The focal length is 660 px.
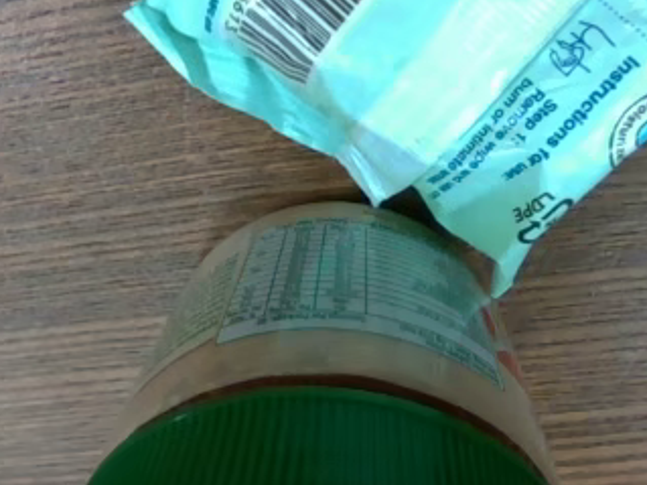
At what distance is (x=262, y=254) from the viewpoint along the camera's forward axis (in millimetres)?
108

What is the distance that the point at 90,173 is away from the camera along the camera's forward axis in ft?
0.420

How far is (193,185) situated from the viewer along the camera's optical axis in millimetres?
128

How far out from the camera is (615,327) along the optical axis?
0.135 m

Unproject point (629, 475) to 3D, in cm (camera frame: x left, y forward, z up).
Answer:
(-7.3, 15.2, -5.5)

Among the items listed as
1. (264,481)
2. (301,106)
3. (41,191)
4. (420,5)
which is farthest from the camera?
(41,191)

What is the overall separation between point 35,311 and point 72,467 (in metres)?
0.046

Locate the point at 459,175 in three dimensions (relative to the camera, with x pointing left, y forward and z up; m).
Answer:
(-0.019, 0.092, 0.009)

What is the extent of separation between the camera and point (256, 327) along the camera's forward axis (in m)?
0.087

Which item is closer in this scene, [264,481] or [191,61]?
[264,481]

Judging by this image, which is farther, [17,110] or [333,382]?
[17,110]

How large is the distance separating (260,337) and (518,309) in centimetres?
7.0

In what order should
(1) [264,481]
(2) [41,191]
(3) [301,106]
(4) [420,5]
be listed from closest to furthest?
(1) [264,481]
(4) [420,5]
(3) [301,106]
(2) [41,191]

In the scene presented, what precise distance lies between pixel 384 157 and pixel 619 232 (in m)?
0.057

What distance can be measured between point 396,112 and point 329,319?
2.9 centimetres

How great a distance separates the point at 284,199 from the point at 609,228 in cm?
6.2

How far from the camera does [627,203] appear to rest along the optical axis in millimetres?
124

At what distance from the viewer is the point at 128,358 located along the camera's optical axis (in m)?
0.146

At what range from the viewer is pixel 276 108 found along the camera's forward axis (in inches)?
4.32

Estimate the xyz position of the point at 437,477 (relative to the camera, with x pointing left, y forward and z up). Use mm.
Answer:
(-12, 66, -24)

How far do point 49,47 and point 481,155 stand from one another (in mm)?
80

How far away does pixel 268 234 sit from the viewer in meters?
0.115

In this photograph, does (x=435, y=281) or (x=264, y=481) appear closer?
(x=264, y=481)
